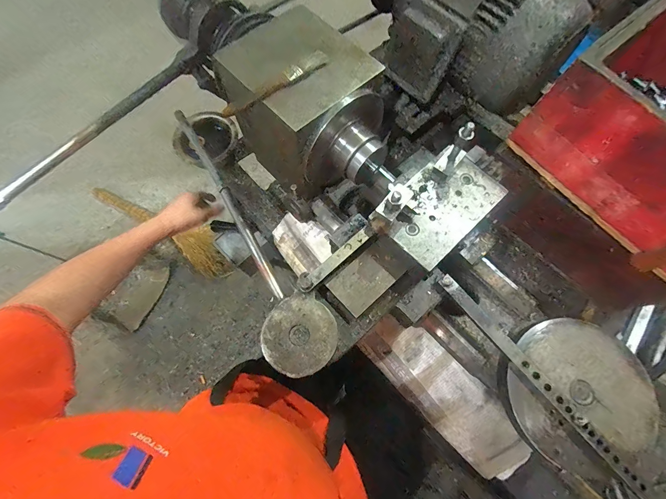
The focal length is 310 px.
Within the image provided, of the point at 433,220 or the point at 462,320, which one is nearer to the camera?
the point at 433,220

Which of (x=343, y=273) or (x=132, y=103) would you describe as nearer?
(x=343, y=273)

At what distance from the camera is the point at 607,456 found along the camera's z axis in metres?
0.38

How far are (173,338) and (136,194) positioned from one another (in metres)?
0.75

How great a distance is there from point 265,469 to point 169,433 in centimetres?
9.5

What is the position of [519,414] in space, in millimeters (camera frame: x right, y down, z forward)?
(241, 214, 405)

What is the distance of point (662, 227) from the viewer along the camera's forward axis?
0.41m

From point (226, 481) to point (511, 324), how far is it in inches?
17.01

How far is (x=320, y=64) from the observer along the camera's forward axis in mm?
405

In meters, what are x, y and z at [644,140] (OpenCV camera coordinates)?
(0.363, -0.127, 0.366)

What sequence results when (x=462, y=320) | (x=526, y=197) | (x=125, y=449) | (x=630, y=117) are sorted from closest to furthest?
(x=125, y=449)
(x=630, y=117)
(x=462, y=320)
(x=526, y=197)

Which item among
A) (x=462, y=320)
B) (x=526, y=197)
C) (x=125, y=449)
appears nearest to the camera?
(x=125, y=449)

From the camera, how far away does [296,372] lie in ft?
1.29

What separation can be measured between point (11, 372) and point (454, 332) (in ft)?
1.56

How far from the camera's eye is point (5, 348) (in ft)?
0.84

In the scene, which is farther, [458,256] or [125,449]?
[458,256]

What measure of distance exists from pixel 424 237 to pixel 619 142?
25.8 centimetres

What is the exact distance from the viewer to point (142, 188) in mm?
1539

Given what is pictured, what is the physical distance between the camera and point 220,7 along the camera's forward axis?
0.49 m

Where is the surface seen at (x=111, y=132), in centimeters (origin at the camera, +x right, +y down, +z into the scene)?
(-92.7, -49.1, 131.4)

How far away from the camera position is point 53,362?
0.28 metres

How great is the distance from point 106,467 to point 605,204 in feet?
2.05

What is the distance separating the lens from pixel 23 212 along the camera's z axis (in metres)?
1.30
